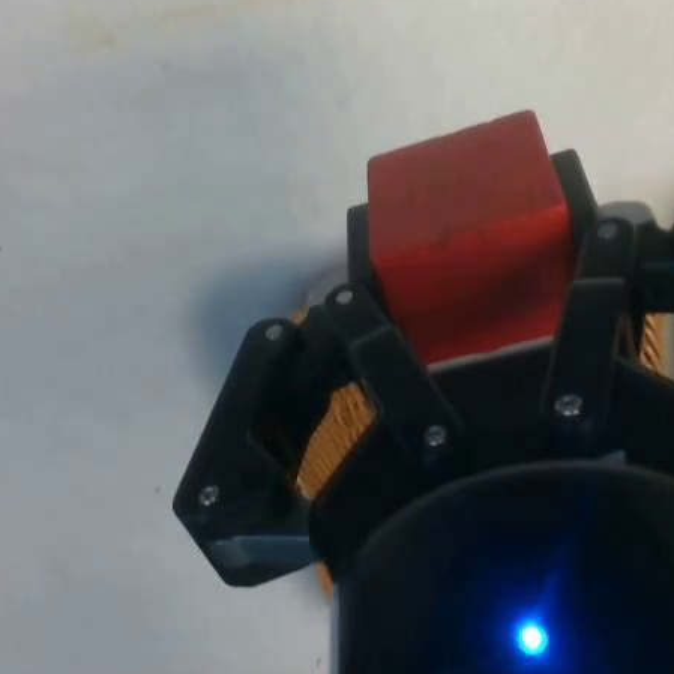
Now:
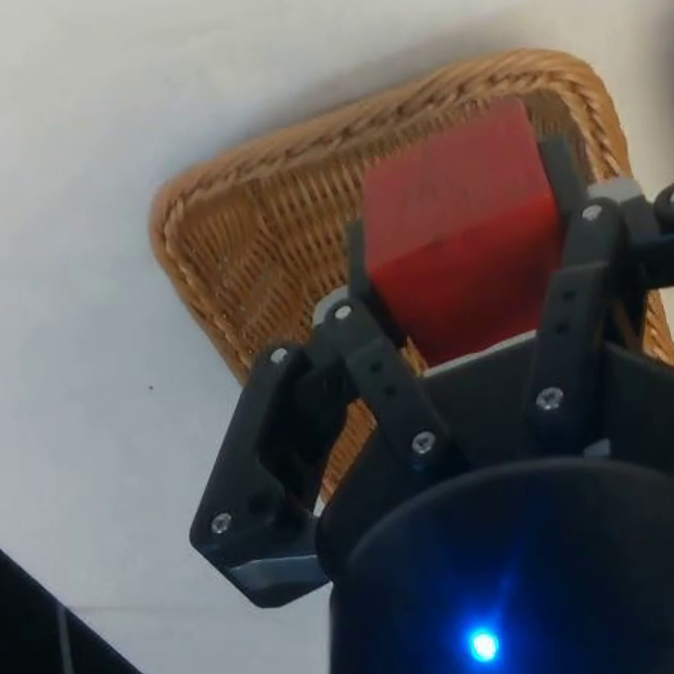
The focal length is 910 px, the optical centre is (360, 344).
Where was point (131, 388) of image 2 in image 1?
[138, 489]
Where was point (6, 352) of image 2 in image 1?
[20, 452]
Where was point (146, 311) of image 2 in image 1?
[176, 420]
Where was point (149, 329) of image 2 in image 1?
[173, 436]
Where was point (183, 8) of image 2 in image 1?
[291, 167]
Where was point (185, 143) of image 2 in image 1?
[258, 277]
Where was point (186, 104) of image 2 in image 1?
[270, 244]
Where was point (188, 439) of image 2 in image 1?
[181, 537]
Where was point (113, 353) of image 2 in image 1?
[130, 457]
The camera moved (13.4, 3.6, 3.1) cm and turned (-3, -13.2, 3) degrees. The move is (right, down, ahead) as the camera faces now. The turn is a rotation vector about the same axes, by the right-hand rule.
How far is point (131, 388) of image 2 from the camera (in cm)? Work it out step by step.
Match in image 1: (138, 489)
Lens distortion: small
With the camera's turn undone = (138, 489) rotated by (3, 13.2, -3) degrees = (359, 443)
Parallax in x = 359 - 131 = 228 px
Pixels from centre = 359 - 360 = -1 px
Depth = (focal length * move right - pixels from centre * move ahead) / parallax = (910 * 13.4 - (-1) * 3.1) / 228 = (12194 - (-3.1)) / 228 = 12197.1 / 228 = 53.5 cm
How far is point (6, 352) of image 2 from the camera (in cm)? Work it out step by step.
Match in image 1: (20, 452)
Lens distortion: small
With the camera's turn undone = (20, 452) rotated by (3, 13.2, -3) degrees = (249, 410)
Parallax in x = 249 - 6 = 243 px
Pixels from centre = 249 - 360 = -111 px
Depth = (focal length * move right - pixels from centre * move ahead) / parallax = (910 * 13.4 - (-111) * 3.1) / 243 = (12194 - (-344.1)) / 243 = 12538.1 / 243 = 51.6 cm
